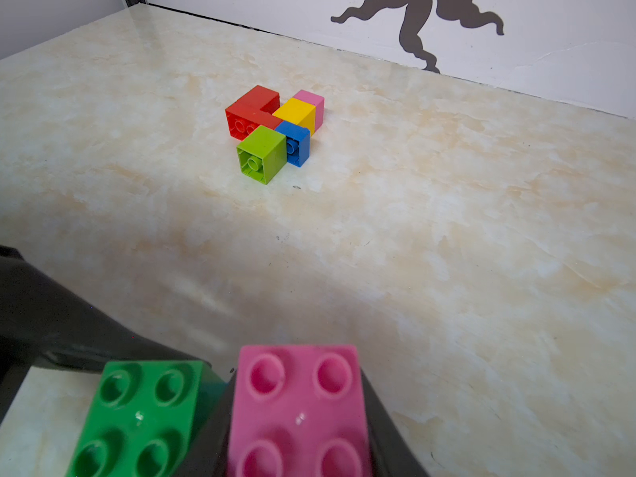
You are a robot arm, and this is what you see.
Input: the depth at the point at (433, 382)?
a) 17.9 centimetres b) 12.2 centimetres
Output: a) 17.9 centimetres
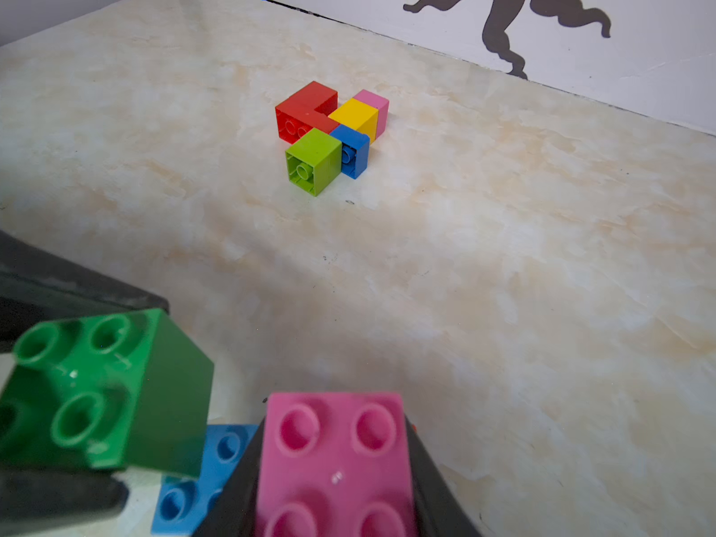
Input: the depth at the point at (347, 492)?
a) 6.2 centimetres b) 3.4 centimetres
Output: a) 6.2 centimetres
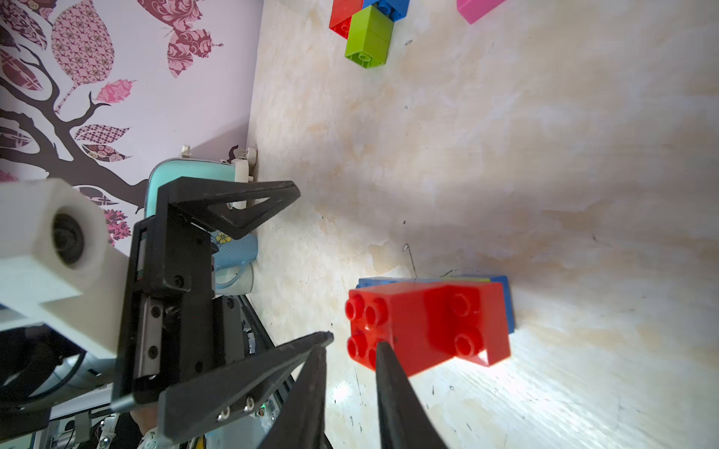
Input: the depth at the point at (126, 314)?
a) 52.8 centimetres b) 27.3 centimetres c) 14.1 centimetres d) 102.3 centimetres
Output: c) 14.1 centimetres
